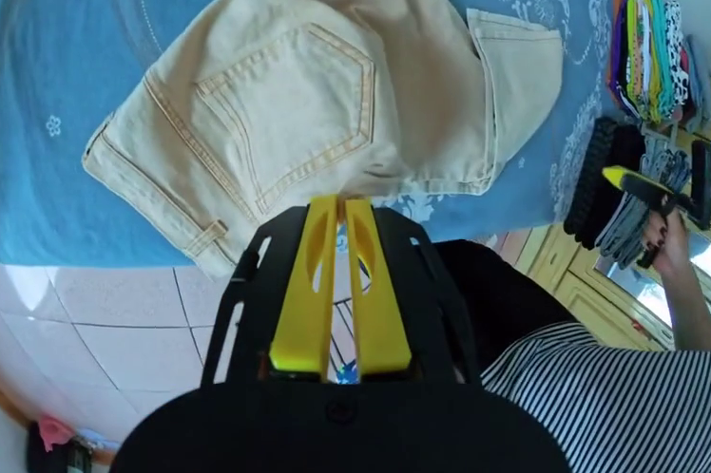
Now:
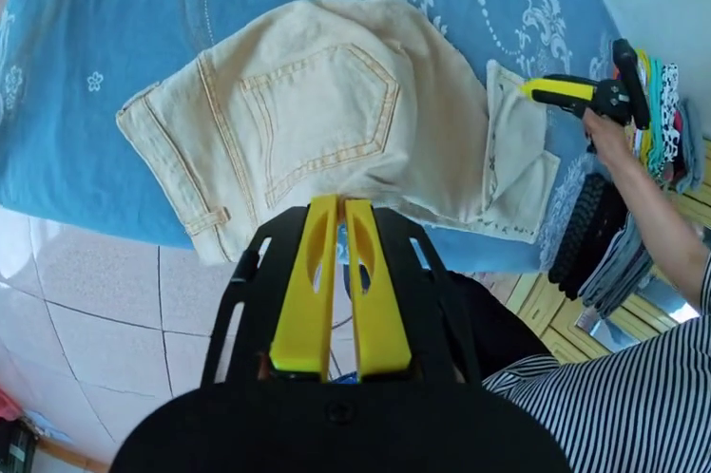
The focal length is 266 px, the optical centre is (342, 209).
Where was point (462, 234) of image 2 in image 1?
[468, 198]
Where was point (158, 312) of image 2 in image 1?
[182, 311]
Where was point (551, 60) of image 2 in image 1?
[549, 2]
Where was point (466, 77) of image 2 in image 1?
[457, 30]
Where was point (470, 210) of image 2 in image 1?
[477, 176]
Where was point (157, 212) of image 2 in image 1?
[150, 240]
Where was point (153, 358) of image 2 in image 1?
[186, 355]
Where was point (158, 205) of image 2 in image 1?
[149, 234]
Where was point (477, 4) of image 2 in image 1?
out of view
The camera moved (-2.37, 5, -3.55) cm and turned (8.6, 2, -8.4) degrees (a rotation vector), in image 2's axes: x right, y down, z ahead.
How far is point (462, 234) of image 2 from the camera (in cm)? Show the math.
Match in image 1: (468, 198)
Lens distortion: too large to triangulate
Depth by eye: about 62.0 cm
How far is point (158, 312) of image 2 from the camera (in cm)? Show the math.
Match in image 1: (182, 311)
Lens distortion: too large to triangulate
Depth by eye: about 110.9 cm
